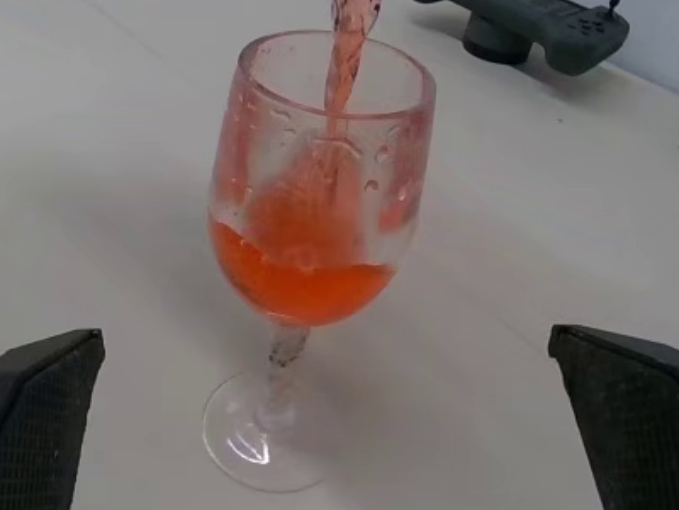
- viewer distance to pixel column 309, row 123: 19.4 centimeters.
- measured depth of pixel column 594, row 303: 40.9 centimeters.
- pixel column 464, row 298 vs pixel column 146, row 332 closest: Pixel column 146, row 332.
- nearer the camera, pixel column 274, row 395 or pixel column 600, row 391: Pixel column 600, row 391.
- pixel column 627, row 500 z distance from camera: 8.6 centimeters.
